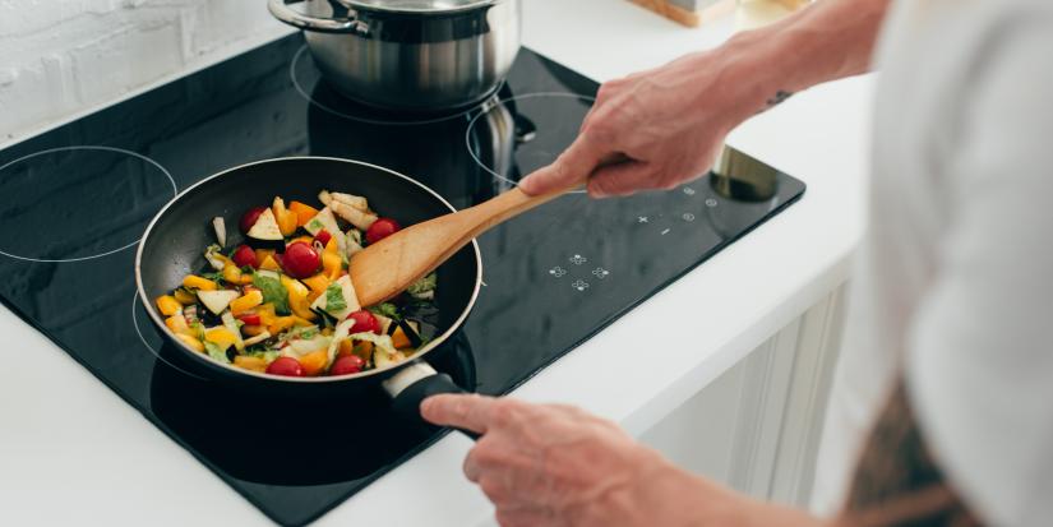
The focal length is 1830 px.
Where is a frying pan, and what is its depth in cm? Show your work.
Pixel: (304, 185)
Endpoints: (148, 226), (470, 310)
Apparent span = √((470 − 148)² + (310 − 226)²) = 333 px
True span ≈ 25.0 cm
Distance = focal length × true span / apparent span = 1830 × 25.0 / 333 = 137.4 cm
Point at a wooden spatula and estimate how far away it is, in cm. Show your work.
Pixel: (432, 244)
Endpoints: (352, 282), (580, 183)
Apparent span = √((580 − 352)² + (282 − 183)²) = 249 px
True span ≈ 18.0 cm
Distance = focal length × true span / apparent span = 1830 × 18.0 / 249 = 132.3 cm
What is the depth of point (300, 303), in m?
1.325
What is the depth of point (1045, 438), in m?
0.862
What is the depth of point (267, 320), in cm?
130.9
